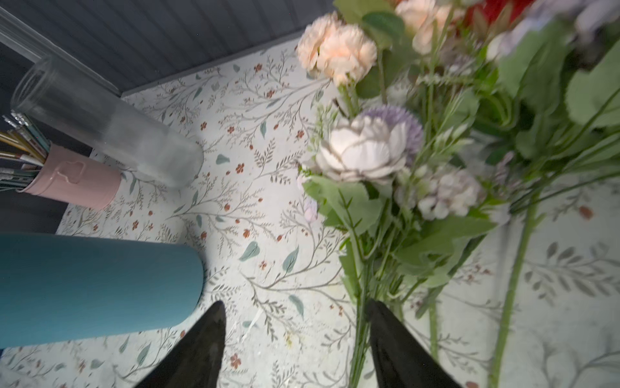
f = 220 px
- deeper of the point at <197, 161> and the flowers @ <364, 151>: The point at <197, 161>.
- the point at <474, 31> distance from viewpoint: 21 cm.
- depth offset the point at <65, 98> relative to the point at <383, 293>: 5 cm.
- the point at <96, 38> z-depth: 50 cm.
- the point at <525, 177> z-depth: 17 cm.
